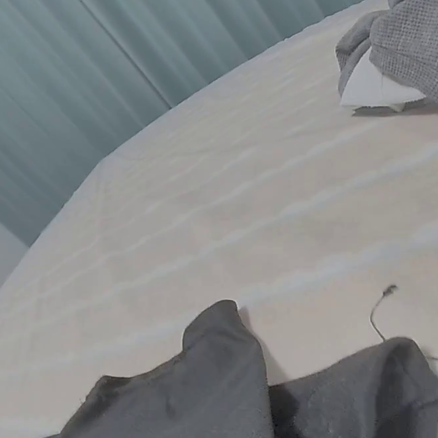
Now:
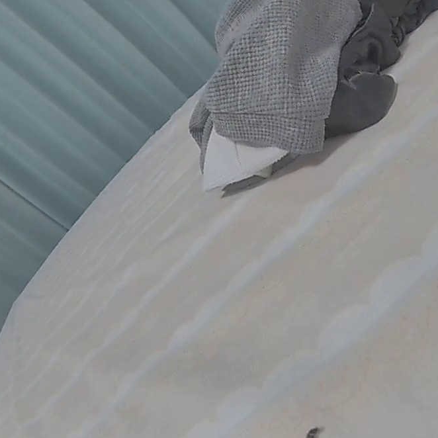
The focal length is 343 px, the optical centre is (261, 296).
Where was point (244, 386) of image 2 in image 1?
[343, 251]
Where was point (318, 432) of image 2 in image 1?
[395, 288]
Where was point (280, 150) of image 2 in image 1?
[419, 93]
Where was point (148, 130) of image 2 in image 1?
[277, 35]
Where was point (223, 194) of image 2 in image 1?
[354, 113]
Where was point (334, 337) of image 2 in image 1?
[423, 235]
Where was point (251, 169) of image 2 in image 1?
[388, 100]
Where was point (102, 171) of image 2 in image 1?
[219, 61]
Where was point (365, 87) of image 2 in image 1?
out of view
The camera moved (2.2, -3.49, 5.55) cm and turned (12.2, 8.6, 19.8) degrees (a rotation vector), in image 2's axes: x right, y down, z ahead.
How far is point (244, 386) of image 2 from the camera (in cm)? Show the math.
In image 1: (343, 251)
Lens distortion: small
Corrected for the turn = (343, 251) rotated by (-12.2, -8.6, -19.8) degrees = (283, 308)
Disparity in y = 308 - 386 = -78 px
Pixels from centre = 308 - 296 = 12 px
Depth = (focal length * move down - pixels from centre * move ahead) / disparity = (343 * (-3.49) - 12 * 5.55) / (-78) = (-1197.07 - 66.6) / (-78) = -1263.67 / (-78) = 16.2 cm
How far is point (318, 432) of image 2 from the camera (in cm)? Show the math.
In image 1: (395, 288)
Lens distortion: too large to triangulate
Depth: about 11.9 cm
